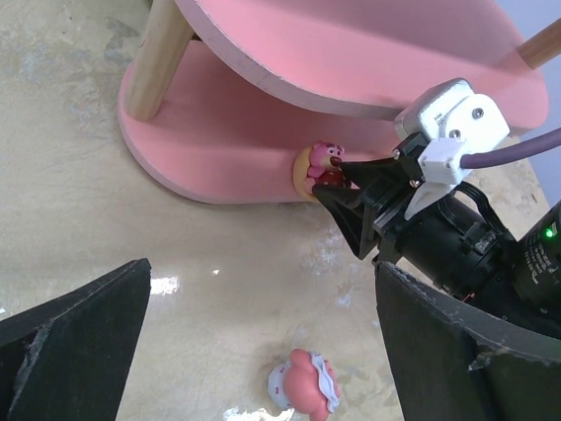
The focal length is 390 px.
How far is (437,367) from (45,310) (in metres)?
0.10

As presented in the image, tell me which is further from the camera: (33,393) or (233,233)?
(233,233)

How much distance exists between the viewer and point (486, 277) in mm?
241

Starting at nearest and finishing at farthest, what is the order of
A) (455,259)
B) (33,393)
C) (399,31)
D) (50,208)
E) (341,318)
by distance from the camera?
(33,393)
(455,259)
(399,31)
(50,208)
(341,318)

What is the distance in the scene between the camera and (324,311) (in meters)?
0.40

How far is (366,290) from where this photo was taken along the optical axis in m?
0.44

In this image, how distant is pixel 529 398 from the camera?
0.06m

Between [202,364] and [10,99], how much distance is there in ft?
0.89

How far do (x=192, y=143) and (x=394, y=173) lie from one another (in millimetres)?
185

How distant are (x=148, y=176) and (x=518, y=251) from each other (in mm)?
295

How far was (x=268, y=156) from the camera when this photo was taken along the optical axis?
0.39m

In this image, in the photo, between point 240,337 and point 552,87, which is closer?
point 240,337

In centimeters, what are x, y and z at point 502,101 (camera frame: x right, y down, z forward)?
(19.3, -9.5, 33.0)

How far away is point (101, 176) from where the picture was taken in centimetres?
33.1

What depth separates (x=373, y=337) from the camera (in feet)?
1.37

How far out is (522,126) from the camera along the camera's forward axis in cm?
33.7

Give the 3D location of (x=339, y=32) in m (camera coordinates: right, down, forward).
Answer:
(0.038, -0.114, 0.244)

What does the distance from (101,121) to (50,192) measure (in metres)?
0.08

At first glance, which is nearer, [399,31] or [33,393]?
[33,393]

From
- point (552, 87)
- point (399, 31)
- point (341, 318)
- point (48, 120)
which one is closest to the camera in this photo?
point (399, 31)

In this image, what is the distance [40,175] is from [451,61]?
34.5 cm

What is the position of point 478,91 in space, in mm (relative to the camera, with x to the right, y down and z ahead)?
(164, -99, 314)

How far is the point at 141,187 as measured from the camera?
0.35 meters
